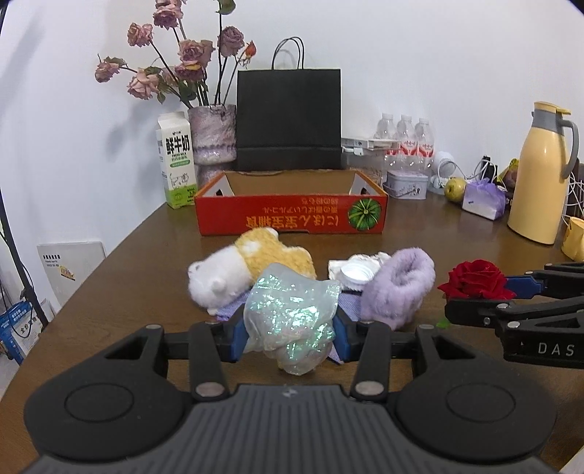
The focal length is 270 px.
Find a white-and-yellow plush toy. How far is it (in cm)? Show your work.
Location: (248, 270)
Edge pixels: (188, 289), (301, 247)
Size in pixels = sqrt((301 - 188)^2 + (289 - 247)^2) = 121 px
True size: about 12.7 cm
Distance = focal length * true size / size in pixels = 270 * 12.7 / 121 = 28.3 cm
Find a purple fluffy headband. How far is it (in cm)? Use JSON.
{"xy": [400, 288], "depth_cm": 22.3}
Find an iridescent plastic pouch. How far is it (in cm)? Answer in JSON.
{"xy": [290, 317], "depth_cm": 12.8}
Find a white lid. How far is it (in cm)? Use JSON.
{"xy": [354, 272], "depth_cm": 30.2}
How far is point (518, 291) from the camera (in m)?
0.154
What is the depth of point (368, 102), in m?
0.688
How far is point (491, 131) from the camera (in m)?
0.711
